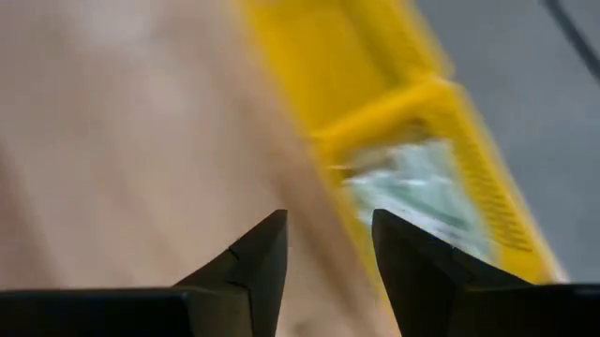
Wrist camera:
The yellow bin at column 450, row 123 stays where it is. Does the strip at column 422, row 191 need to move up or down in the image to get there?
up
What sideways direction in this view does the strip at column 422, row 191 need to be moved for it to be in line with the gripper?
left
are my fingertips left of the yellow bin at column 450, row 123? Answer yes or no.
yes
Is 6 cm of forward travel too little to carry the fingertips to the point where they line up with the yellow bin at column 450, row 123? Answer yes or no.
yes
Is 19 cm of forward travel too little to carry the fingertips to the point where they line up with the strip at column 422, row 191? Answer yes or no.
no
